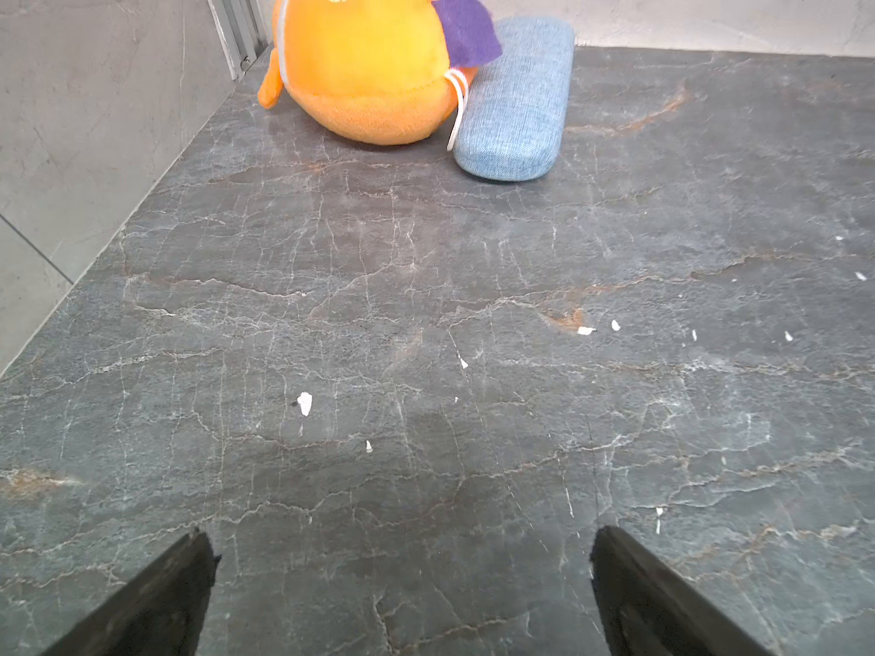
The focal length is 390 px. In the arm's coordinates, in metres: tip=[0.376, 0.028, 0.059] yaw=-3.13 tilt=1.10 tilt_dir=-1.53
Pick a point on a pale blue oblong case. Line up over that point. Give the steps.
Pale blue oblong case: at (516, 97)
Spot straight below the gripper: (410, 583)
Error right in the image: about 0.066 m
Error up in the image: about 0.218 m
Image right, in the arm's axes = (cos(yaw), sin(yaw)) = (cos(-3.13), sin(-3.13)) = (-1.000, -0.012)
Image up, in the arm's axes = (-sin(yaw), cos(yaw)) = (0.012, -1.000)
Move = error right * image right + error up * image up = 0.066 * (-1.000, -0.012) + 0.218 * (0.012, -1.000) = (-0.063, -0.219) m
New position = tip + move = (0.376, 0.028) + (-0.063, -0.219) = (0.313, -0.191) m
Distance to move = sqrt((-0.063)^2 + (-0.219)^2) = 0.228 m
Lined up already (within 0.02 m)? 0.228 >= 0.02, so no
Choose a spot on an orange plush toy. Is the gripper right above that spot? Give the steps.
Orange plush toy: at (364, 73)
Spot straight below the gripper: (410, 583)
Error right in the image: about -0.017 m
Error up in the image: about 0.201 m
Image right, in the arm's axes = (cos(yaw), sin(yaw)) = (cos(-3.13), sin(-3.13)) = (-1.000, -0.012)
Image up, in the arm's axes = (-sin(yaw), cos(yaw)) = (0.012, -1.000)
Move = error right * image right + error up * image up = -0.017 * (-1.000, -0.012) + 0.201 * (0.012, -1.000) = (0.019, -0.201) m
New position = tip + move = (0.376, 0.028) + (0.019, -0.201) = (0.395, -0.173) m
Distance to move = sqrt(0.019^2 + (-0.201)^2) = 0.202 m
Lined up (within 0.02 m)? 0.202 >= 0.02, so no
